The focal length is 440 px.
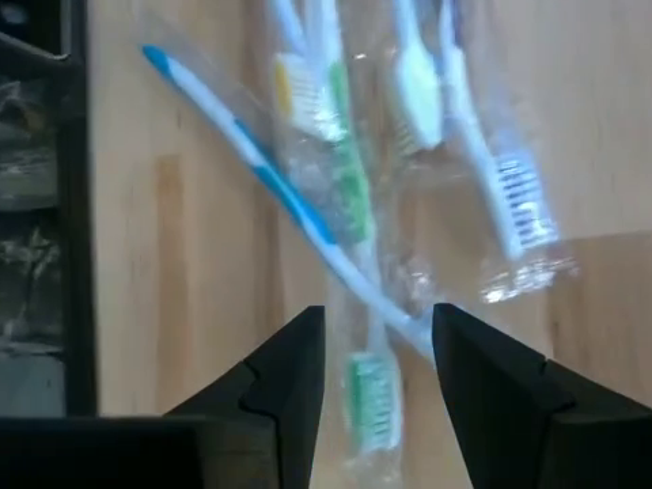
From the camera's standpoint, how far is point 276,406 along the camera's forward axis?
2.34 inches

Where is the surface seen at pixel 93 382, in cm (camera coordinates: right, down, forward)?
(-9.4, 5.6, 18.1)

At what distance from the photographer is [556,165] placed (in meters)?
0.118

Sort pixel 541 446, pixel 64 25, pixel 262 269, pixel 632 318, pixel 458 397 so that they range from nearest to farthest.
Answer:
pixel 541 446, pixel 458 397, pixel 632 318, pixel 262 269, pixel 64 25

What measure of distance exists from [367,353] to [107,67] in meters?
0.170

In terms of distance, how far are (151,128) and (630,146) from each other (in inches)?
6.68

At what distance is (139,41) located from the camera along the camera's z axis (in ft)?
0.629

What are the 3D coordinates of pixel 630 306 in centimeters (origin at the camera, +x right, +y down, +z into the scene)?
(7.7, 1.6, 10.6)

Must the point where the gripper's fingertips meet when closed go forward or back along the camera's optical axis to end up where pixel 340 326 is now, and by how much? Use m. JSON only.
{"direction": "forward", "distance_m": 0.030}

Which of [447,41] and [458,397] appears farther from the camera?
[447,41]

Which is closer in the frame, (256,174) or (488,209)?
(488,209)

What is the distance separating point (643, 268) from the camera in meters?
0.106

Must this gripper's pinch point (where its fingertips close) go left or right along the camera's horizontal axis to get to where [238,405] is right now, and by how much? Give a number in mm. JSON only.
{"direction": "left", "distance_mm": 27}

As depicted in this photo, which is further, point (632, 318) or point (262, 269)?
point (262, 269)

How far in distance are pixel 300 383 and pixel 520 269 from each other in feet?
0.252

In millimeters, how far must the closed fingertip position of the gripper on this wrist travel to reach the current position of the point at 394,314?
21

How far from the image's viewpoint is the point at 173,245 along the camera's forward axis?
16.9cm

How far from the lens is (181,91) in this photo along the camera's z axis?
178 millimetres

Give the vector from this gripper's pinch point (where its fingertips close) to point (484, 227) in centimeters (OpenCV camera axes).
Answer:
(3.1, -2.3, 1.7)

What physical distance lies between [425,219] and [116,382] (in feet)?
0.441

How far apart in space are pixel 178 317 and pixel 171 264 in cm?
2.0

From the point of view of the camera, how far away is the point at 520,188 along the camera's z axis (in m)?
0.120

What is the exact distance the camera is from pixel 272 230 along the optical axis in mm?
153

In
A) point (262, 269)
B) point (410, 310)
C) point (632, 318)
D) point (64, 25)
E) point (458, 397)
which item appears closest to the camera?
point (458, 397)

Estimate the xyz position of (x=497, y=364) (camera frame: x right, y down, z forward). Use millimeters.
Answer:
(28, 20, 70)

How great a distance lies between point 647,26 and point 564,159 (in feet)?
0.135

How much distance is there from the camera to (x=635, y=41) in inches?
4.47
